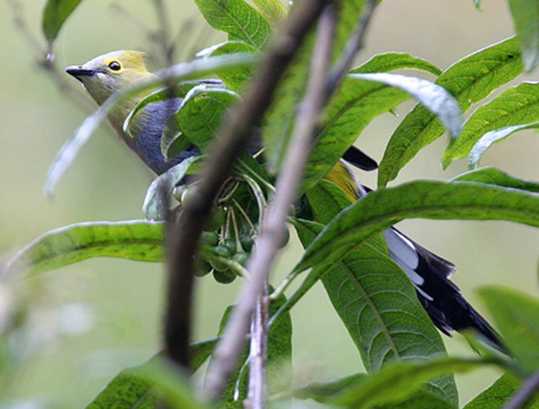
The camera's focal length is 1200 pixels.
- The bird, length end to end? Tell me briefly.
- Roughly 25.6 cm.
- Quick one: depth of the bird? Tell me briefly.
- Maybe 59.4 cm.
